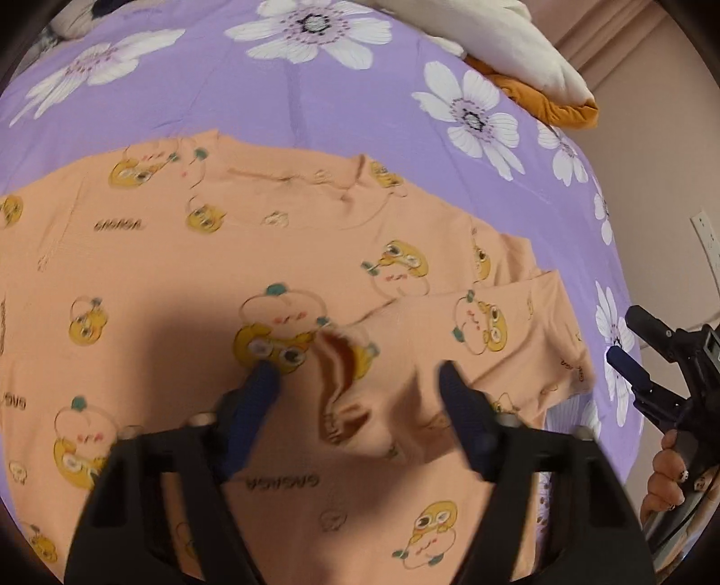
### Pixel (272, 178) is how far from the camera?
Roughly 15 cm.

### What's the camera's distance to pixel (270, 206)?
Roughly 14 cm.

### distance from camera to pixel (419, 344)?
Roughly 15 cm.

